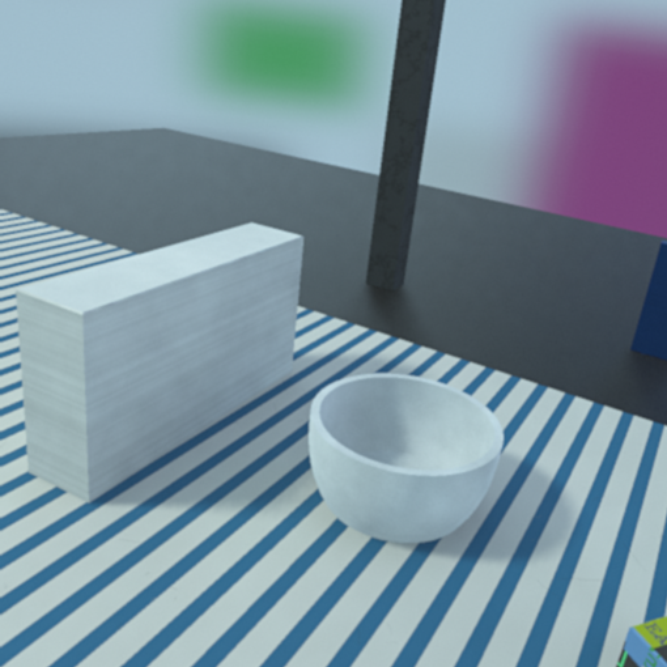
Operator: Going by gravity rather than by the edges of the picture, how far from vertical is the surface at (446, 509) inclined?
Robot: 9 degrees
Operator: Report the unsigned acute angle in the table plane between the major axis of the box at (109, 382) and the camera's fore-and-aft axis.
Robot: 27 degrees
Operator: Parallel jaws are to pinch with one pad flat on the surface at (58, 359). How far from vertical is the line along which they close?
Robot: 90 degrees
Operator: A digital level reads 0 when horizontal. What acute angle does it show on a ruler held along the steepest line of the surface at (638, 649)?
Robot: 89 degrees
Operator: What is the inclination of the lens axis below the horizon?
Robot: 23 degrees
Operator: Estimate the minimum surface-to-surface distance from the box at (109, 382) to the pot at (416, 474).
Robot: 73 millimeters
